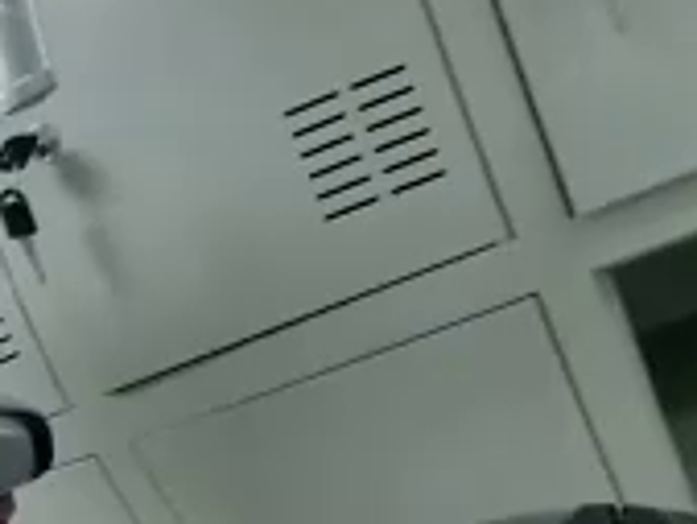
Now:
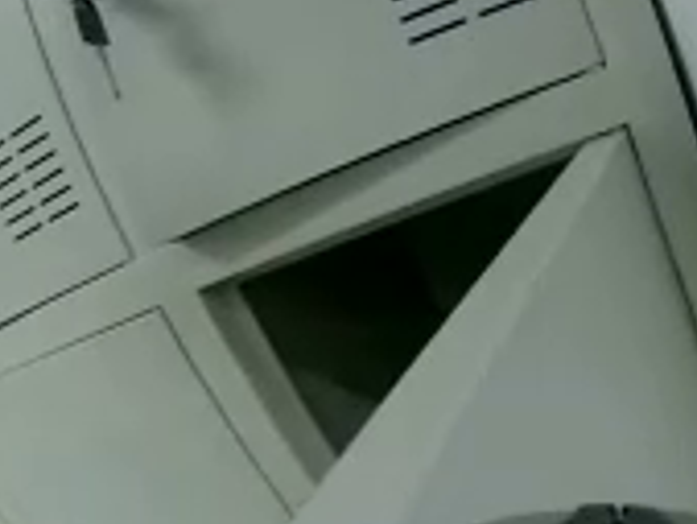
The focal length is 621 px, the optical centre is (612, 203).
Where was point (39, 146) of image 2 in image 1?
[395, 102]
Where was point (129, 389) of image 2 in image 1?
[464, 400]
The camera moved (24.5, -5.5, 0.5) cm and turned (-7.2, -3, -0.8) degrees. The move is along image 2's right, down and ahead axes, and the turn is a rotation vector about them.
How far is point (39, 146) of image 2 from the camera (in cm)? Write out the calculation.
Match in image 1: (395, 102)
Lens distortion: too large to triangulate
Depth: about 28.8 cm
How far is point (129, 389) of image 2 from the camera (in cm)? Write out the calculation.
Match in image 1: (464, 400)
Lens distortion: too large to triangulate
Depth: about 33.2 cm
